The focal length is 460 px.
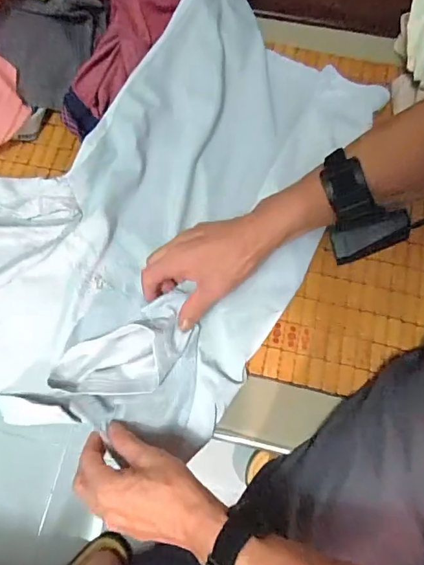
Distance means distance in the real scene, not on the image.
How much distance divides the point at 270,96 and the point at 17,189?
0.351m

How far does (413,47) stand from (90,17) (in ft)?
1.350

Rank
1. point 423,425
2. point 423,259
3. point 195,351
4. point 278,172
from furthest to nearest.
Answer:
point 278,172, point 423,259, point 195,351, point 423,425

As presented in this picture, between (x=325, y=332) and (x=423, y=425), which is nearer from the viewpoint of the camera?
(x=423, y=425)

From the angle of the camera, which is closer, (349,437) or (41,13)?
(349,437)

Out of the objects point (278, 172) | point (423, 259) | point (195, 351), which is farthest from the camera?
point (278, 172)

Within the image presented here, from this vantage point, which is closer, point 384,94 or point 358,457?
point 358,457

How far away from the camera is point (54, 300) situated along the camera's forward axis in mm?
548

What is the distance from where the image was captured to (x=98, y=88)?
0.589 metres

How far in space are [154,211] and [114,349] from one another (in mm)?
180

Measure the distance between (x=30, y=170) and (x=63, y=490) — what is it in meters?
0.578

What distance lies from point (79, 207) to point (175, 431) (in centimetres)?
28.5

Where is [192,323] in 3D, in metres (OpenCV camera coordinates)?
(-0.021, 0.043, 0.481)

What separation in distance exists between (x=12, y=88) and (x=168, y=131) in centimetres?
19.8

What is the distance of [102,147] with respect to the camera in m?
0.568

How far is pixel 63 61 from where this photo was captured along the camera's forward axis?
599mm

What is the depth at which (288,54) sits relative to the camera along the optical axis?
0.647 m

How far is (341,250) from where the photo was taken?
1.361 feet

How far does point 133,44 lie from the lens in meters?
0.583

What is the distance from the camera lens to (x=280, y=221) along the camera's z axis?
43.5 cm

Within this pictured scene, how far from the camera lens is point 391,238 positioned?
1.331ft

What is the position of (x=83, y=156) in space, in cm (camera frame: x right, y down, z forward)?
(-15.9, -15.7, 56.4)

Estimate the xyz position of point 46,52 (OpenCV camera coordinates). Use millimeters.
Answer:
(-213, -297, 583)
